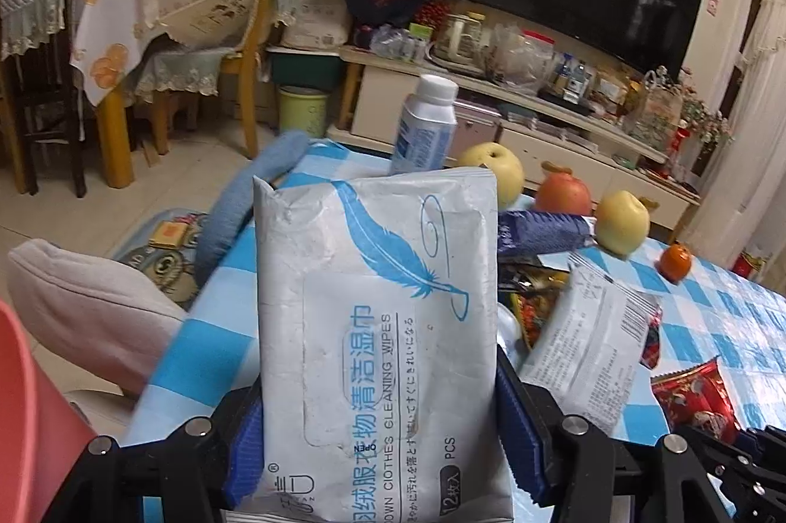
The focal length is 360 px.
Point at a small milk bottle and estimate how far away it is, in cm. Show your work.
Pixel: (427, 124)
Endpoints: (399, 121), (453, 133)
Span in pixels = √((453 − 399)² + (133 − 121)²) = 55 px
Actual span ≈ 5.5 cm
Distance = focal length × actual span / span in pixels = 360 × 5.5 / 55 = 36.0 cm
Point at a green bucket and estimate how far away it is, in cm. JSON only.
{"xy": [301, 105], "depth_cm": 135.5}
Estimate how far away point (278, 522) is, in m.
0.09
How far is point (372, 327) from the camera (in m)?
0.10
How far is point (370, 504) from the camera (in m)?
0.09
